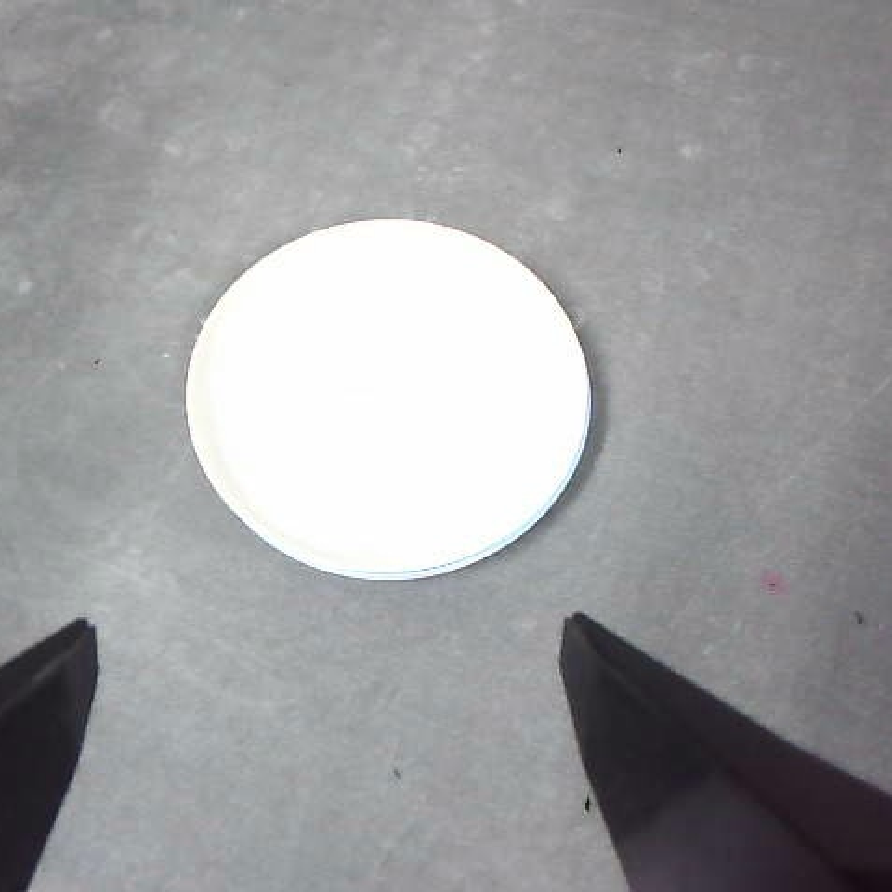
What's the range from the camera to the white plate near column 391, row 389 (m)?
0.456 m, roughly.
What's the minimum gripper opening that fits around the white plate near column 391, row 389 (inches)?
Looks like 7.9 in.
